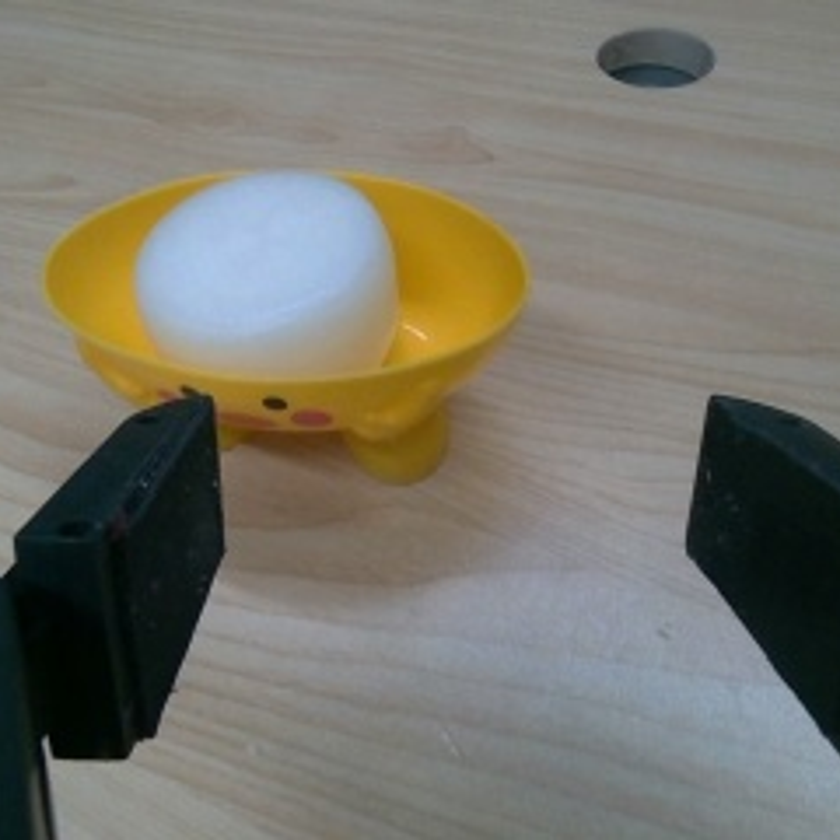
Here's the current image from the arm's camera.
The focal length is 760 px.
Input: Tell me the width of the round white puck-like block in the real world.
A) 0.062 metres
B) 0.111 metres
Output: A
Input: Find the distance between the round white puck-like block and the camera.
A) 0.177 metres
B) 0.384 metres
Output: A
Input: How far does the yellow plastic bowl at x=460, y=260 sit from the round white puck-like block at x=264, y=257?
A) 0.110 metres
B) 0.056 metres
Output: B
